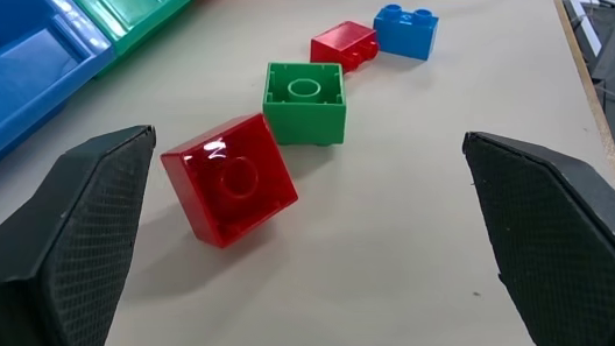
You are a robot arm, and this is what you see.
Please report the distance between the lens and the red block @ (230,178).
5.8 inches
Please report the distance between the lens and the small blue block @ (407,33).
9.8 inches
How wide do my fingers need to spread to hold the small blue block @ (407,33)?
1.3 inches
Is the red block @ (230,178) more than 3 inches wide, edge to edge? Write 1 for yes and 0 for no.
0
